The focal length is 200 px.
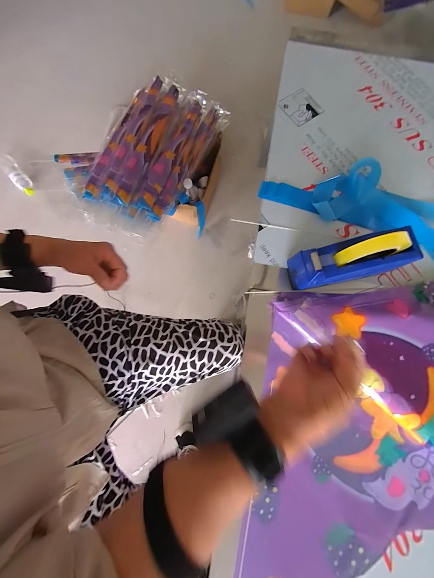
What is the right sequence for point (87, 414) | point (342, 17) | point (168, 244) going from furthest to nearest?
1. point (342, 17)
2. point (168, 244)
3. point (87, 414)

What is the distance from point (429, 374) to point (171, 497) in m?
0.46

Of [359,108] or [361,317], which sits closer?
[361,317]

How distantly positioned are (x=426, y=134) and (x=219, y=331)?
28.49 inches

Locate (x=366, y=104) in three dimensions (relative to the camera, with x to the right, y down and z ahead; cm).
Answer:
(39.5, -48.7, 52.9)

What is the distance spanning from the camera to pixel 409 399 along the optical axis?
352mm

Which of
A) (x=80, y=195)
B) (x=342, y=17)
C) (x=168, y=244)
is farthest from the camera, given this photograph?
(x=342, y=17)

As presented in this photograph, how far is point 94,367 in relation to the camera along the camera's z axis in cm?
32.1

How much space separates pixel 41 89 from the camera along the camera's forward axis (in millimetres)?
1117

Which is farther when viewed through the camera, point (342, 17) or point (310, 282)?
point (342, 17)

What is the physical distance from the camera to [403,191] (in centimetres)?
48.3

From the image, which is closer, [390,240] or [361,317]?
[390,240]

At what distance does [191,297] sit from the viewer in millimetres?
913

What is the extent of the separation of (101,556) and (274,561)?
378 mm

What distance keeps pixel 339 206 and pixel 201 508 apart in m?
0.57

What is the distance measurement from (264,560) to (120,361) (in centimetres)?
42.8

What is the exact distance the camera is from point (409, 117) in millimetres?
520

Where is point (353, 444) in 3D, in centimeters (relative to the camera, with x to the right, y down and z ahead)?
(25.8, 29.4, 37.9)

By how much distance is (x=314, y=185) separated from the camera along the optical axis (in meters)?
0.48

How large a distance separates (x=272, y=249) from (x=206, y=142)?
2.115ft

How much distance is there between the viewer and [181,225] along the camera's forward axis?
91.9cm

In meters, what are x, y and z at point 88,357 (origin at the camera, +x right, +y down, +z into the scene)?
(-0.203, 0.109, 0.317)

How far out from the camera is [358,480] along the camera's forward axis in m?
0.36
